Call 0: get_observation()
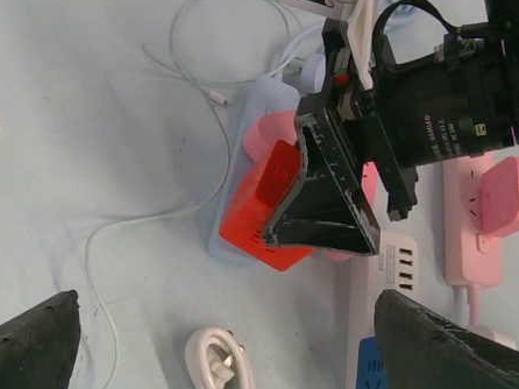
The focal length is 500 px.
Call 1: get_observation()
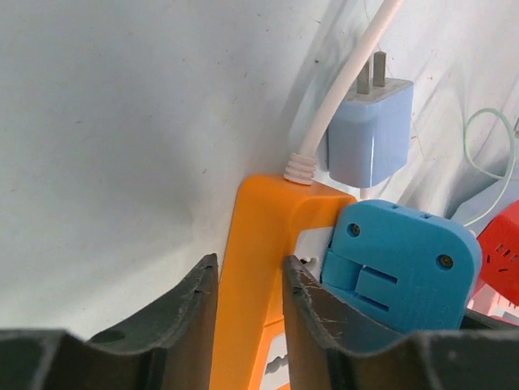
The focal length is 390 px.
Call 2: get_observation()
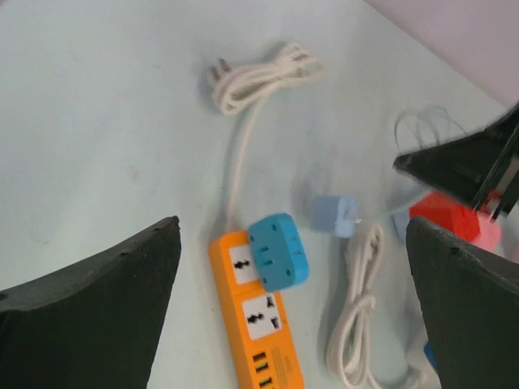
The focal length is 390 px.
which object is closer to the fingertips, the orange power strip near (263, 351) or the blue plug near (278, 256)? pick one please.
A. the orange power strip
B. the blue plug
B
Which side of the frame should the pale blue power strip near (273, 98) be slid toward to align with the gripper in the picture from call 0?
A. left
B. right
A
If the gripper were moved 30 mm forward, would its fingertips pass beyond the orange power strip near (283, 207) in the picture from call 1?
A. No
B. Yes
B
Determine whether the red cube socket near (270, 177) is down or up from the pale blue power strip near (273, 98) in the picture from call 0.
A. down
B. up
A
